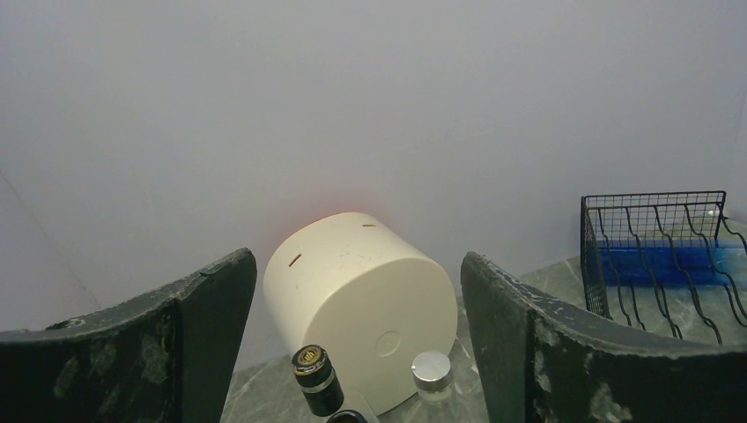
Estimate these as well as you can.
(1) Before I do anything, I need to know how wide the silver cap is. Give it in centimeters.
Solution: ~3.2 centimeters
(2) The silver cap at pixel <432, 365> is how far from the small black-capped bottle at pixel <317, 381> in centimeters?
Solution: ~9.5 centimeters
